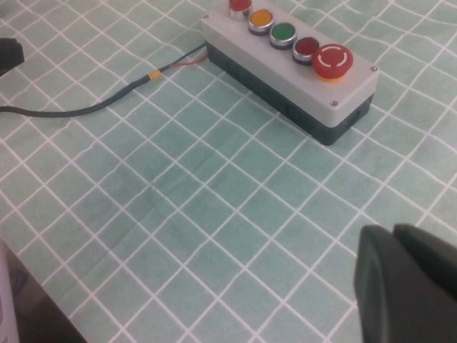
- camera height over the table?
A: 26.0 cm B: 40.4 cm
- B
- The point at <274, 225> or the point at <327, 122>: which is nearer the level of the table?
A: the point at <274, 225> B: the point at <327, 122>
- A
